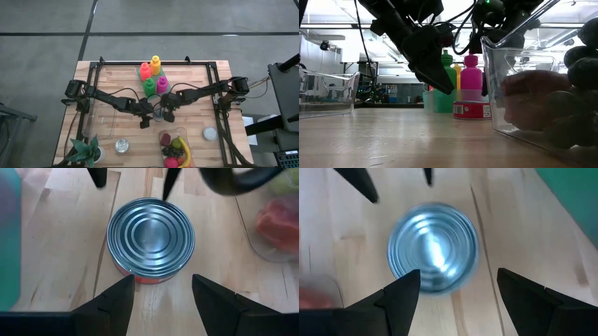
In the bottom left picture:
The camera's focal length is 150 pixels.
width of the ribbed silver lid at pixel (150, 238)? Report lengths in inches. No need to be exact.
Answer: 3
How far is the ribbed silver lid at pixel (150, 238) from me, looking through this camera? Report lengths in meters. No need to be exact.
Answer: 0.14
